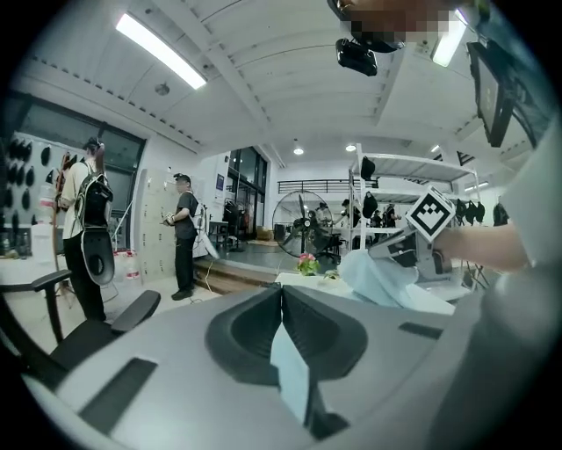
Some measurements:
Which of point (371, 119) and point (247, 123) is at the greater distance from the camera?

Point (247, 123), it's more distant.

Point (222, 121) further away than point (284, 288)?

Yes.

how far away is point (222, 121) from point (247, 123)
I need it in meters. Round it.

0.5 metres

Which has the lower depth value, point (332, 293) or point (200, 148)?

Looks like point (332, 293).

Does point (227, 109) sit beyond the 1.4 metres mark from the camera?

Yes.

